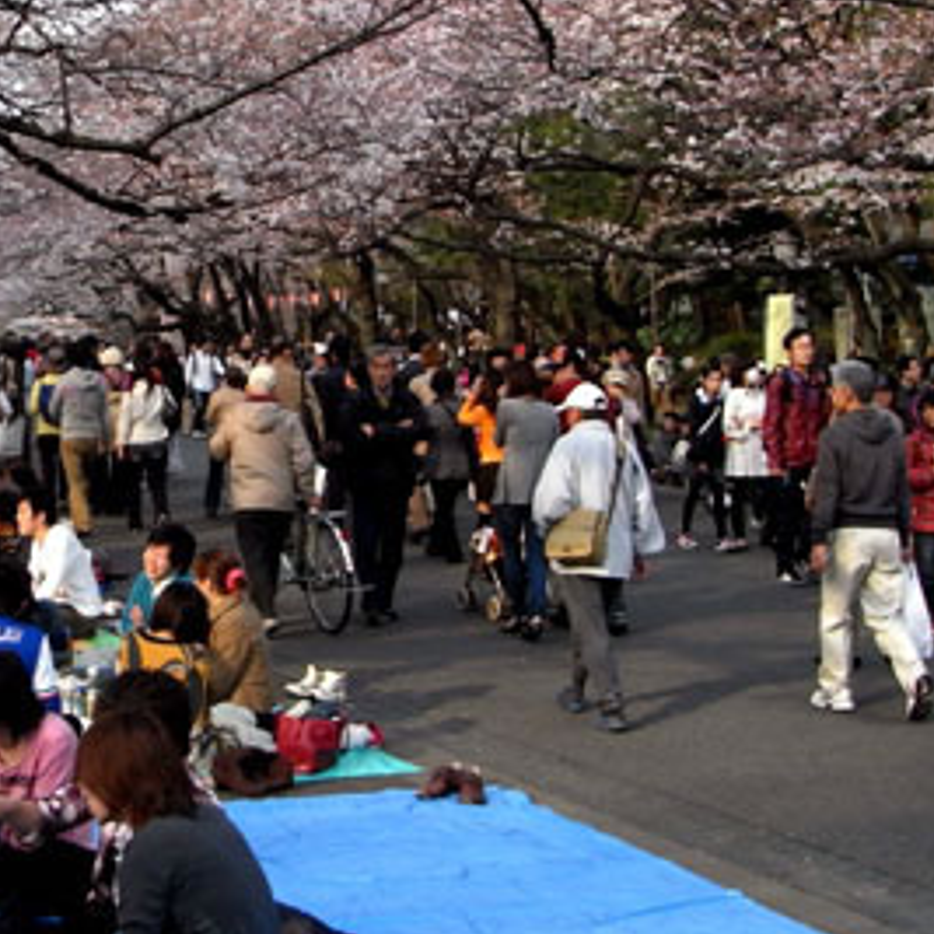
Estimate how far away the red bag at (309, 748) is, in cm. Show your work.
Edge pixels: (275, 744), (341, 744)
Real span ≈ 30.3 cm
Apparent span = 341 − 275 = 66 px
Focal length ≈ 2020 px
Distance from the camera = focal length × real span ÷ apparent span = 2020 × 30.3 ÷ 66 = 927.4 cm
